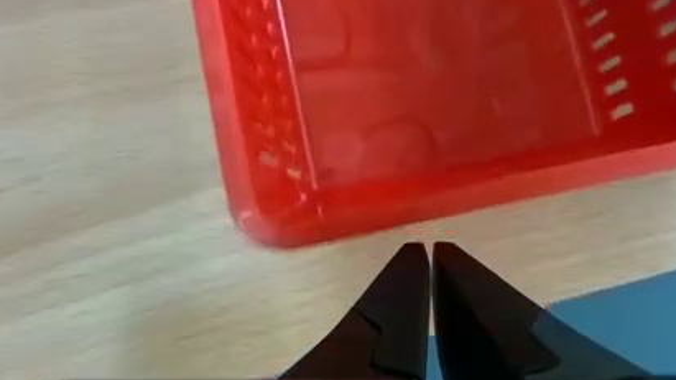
1. Which is farther out, the surface at column 505, row 287 or the surface at column 92, row 273?
The surface at column 92, row 273
2. Depth to the surface at column 204, row 194, please. (Unit: metres) Round it.
About 0.17 metres
3. I'd like to know the distance between the surface at column 505, row 287 and the surface at column 405, row 60. (Unit: metres) Round it.
About 0.10 metres
4. Can you tell how far the surface at column 471, row 143 is from the camera? (Unit: metres) Round it.
About 0.16 metres
5. please estimate depth for the surface at column 186, row 71
(Unit: metres) Round it.
About 0.17 metres
